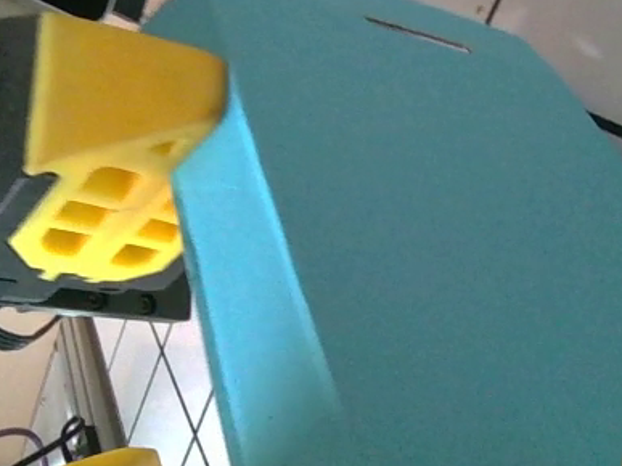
Q: Now find how far the turquoise panel at pixel (505, 317) is from pixel (426, 126).
A: 5.4 cm.
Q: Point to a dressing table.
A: I don't see a dressing table.
Q: Let me know whether pixel (23, 90) is farther from the camera than 18 cm. (yes/no)
A: No.
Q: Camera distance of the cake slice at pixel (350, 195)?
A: I don't see any cake slice in this image.
Q: What's farther from the viewpoint: pixel (12, 118) or pixel (455, 336)?
A: Pixel (12, 118).
